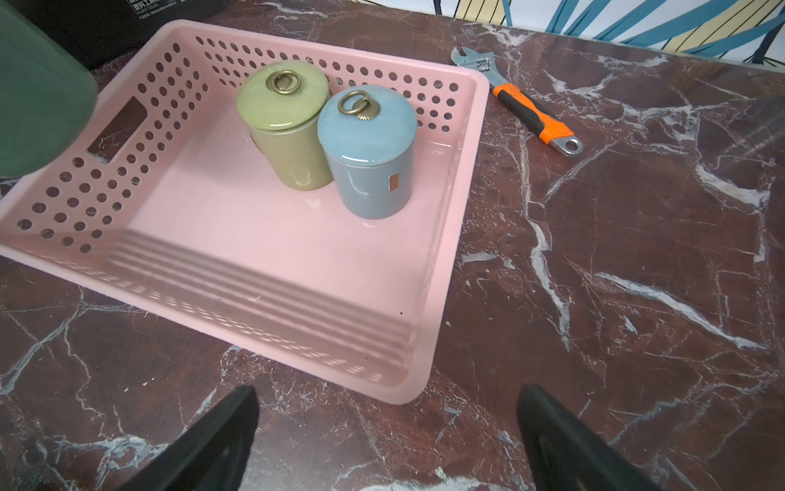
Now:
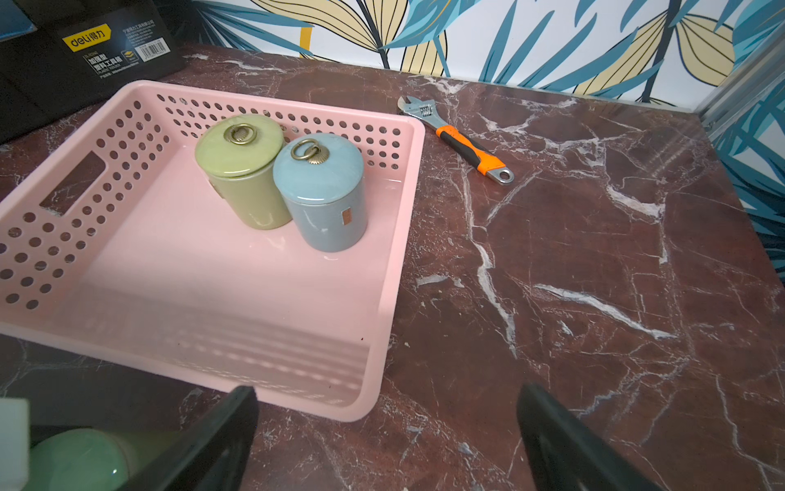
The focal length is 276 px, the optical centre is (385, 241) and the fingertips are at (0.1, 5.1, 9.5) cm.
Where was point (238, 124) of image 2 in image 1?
[281, 71]
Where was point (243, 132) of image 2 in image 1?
[286, 80]
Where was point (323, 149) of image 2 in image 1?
[374, 104]
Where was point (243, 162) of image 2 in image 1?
[285, 114]
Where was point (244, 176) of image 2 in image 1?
[286, 130]
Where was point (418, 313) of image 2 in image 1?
[461, 292]
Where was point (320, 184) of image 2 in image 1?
[368, 143]
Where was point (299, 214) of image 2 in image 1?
[342, 175]
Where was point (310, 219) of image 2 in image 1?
[353, 182]
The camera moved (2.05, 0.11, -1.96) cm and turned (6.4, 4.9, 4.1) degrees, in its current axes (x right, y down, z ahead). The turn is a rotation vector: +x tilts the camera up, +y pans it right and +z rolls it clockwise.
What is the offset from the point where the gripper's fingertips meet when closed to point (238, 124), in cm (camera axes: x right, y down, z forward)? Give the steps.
Same point in image 1: (281, 71)
Lens distortion: small, but non-square pixels can throw off triangulation
Depth by eye ≈ 25.0 cm
Right of the camera ≈ -13.3 cm
Down from the camera ≈ -9.9 cm
Offset = (right, down, depth) - fingertips = (-13.3, -9.9, 25.0) - (0.1, 5.1, 9.5) = (-13.4, -15.0, 15.5) cm
If I closed now, would that point be between the fingertips? no
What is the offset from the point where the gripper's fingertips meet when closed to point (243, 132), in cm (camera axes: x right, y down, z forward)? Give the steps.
Same point in image 1: (286, 80)
Lens distortion: small
Corrected for the turn = (286, 80) rotated by (-6.4, -4.9, -4.1) degrees = (255, 122)
Shift in x = 255 - 243 = 12 px
Pixels from centre = 255 - 385 = -130 px
Depth = (focal length · move right - pixels from centre · move ahead) / shift = (276 · 2.05 - (-130) · (-1.96)) / 12 = (565.8 - 254.8) / 12 = 311 / 12 = 25.9 cm
Right of the camera ≈ -13.3 cm
Down from the camera ≈ -9.5 cm
Offset = (right, down, depth) - fingertips = (-13.3, -9.5, 25.9) - (0.1, 5.1, 9.5) = (-13.4, -14.6, 16.4) cm
If I closed now, would that point be between the fingertips? no
